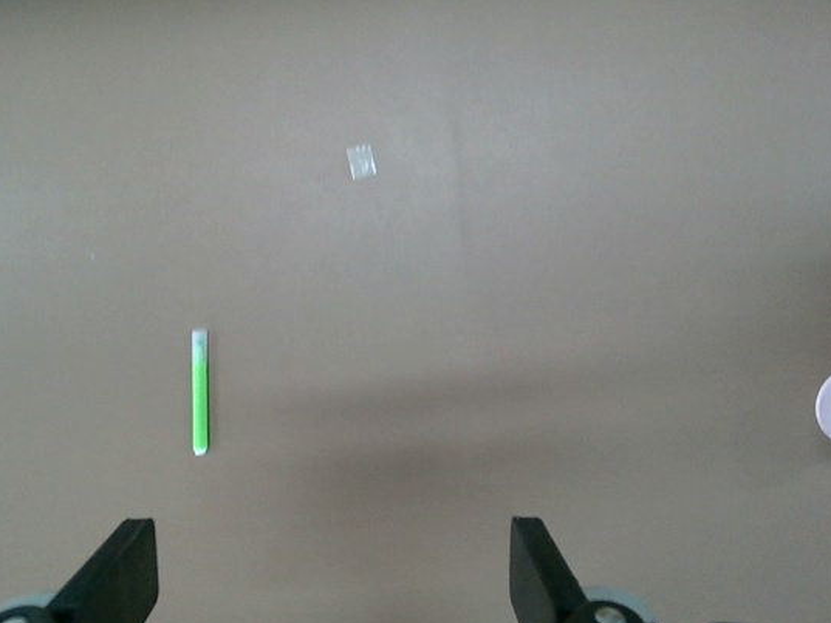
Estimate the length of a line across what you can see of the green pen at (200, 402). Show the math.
Physical span: about 13.7 cm
Opposite edges: (200, 328), (200, 455)
Span in the image = 455 - 328 = 127 px
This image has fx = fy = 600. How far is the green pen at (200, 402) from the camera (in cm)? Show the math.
Depth = focal length * physical span / span in the image = 600 * 13.7 / 127 = 64.7 cm
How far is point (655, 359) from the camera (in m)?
0.586
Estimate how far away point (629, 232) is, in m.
0.578
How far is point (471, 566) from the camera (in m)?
0.624
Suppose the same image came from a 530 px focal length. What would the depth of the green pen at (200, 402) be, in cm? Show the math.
Depth = focal length * physical span / span in the image = 530 * 13.7 / 127 = 57.2 cm
